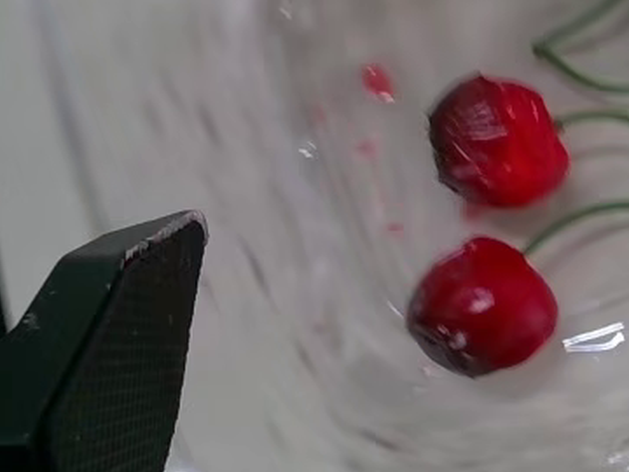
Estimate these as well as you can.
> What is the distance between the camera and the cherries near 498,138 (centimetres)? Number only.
15.3
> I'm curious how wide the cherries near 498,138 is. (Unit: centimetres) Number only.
2.9
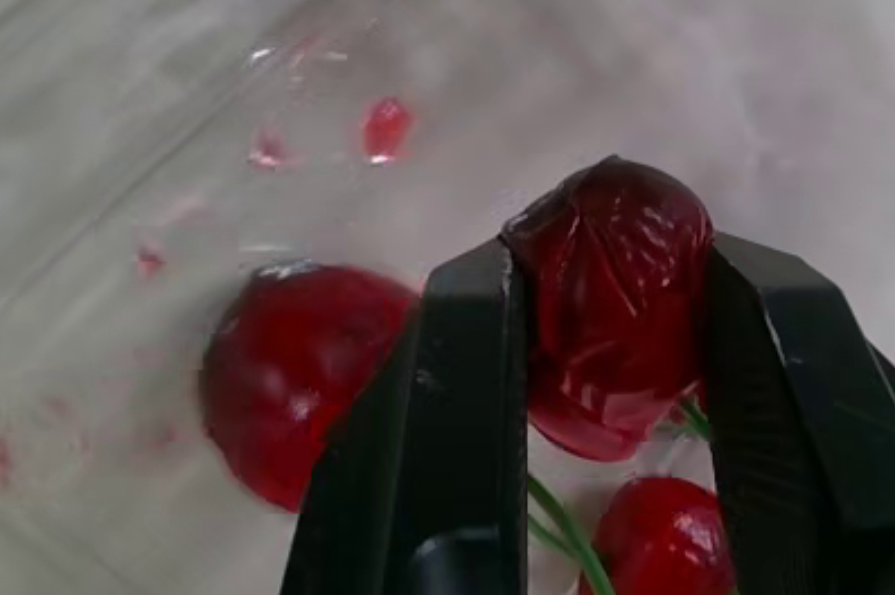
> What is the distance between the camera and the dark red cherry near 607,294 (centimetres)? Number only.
8.6
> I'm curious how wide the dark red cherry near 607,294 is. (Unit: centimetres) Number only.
1.7
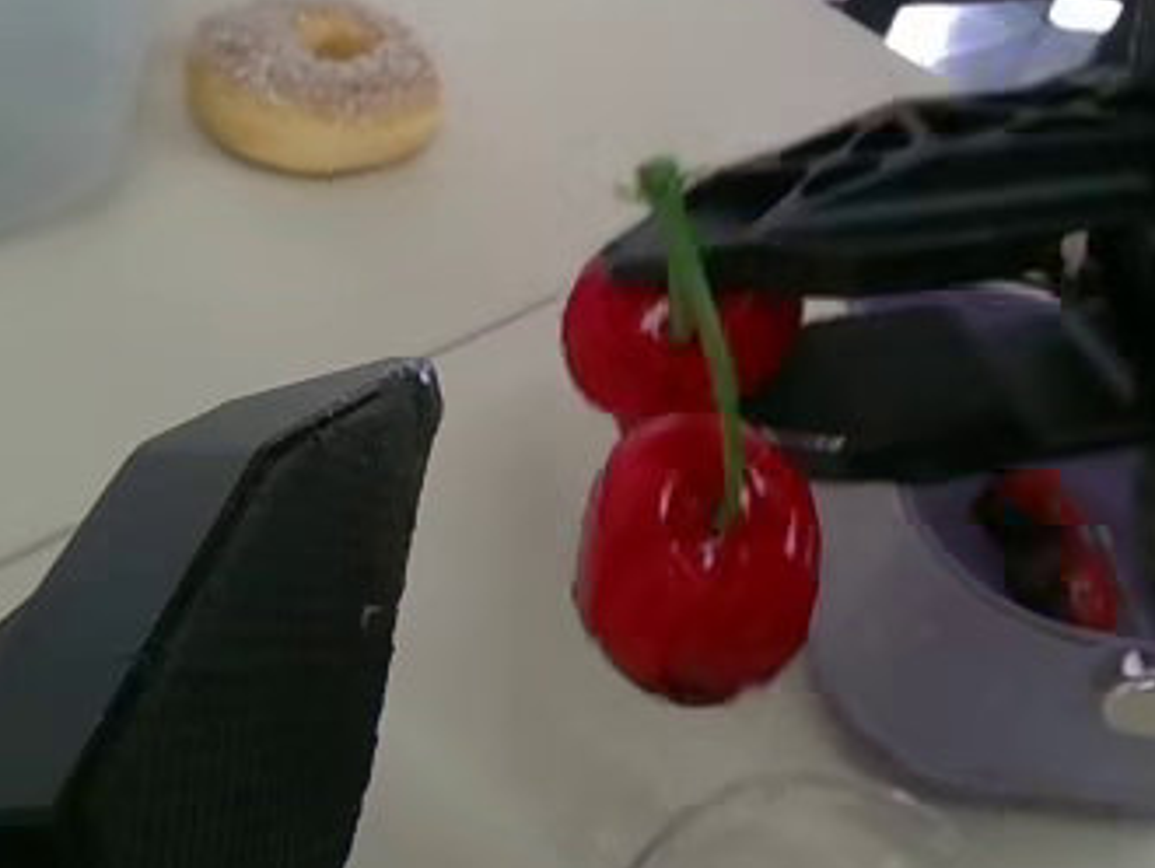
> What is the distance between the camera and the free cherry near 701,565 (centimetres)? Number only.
13.6
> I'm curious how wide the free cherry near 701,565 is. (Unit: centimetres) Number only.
2.4
